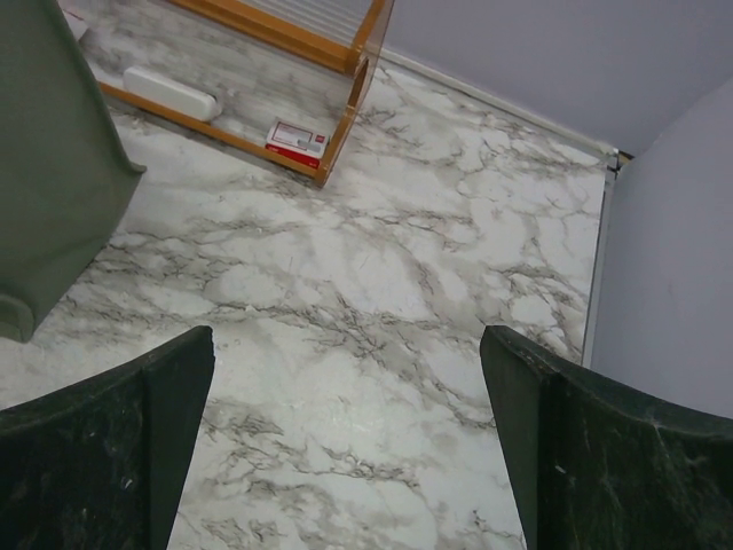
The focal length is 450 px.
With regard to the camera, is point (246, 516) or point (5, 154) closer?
point (5, 154)

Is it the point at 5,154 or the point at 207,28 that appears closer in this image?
the point at 5,154

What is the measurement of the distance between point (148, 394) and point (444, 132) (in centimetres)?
57.7

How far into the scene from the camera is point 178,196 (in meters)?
0.500

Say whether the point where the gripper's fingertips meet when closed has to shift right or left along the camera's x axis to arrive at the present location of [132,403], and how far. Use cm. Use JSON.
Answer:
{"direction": "left", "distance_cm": 4.4}

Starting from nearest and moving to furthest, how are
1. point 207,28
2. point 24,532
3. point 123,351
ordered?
point 24,532 < point 123,351 < point 207,28

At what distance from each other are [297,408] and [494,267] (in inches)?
11.22

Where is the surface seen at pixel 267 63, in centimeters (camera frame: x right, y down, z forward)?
(-13.3, -28.1, 59.0)

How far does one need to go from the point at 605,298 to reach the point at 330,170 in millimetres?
396

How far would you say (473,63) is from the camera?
2.068 feet

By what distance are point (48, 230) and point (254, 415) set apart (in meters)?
0.243

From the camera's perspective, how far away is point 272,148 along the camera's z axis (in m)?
0.525

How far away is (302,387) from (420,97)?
42.2 centimetres

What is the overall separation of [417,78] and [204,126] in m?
0.307

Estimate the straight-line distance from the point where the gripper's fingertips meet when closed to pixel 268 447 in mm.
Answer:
327

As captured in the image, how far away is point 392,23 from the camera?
0.614 meters

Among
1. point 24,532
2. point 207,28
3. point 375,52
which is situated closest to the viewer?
point 24,532

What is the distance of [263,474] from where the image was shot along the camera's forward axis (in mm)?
420

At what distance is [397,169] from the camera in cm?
57.4

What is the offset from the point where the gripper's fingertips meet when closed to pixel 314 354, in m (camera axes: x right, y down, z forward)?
(-0.050, 0.062, 0.320)

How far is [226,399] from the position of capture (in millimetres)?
436

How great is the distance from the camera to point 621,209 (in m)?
0.647

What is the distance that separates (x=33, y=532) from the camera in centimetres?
6.9

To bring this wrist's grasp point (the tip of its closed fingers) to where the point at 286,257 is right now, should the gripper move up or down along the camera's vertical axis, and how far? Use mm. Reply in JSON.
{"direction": "up", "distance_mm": 40}

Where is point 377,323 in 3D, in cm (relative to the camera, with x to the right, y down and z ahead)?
(1.0, 5.1, 49.5)

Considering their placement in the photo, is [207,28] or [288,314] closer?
[288,314]

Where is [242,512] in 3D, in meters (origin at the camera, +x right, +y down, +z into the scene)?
(-0.115, 0.213, 0.405)
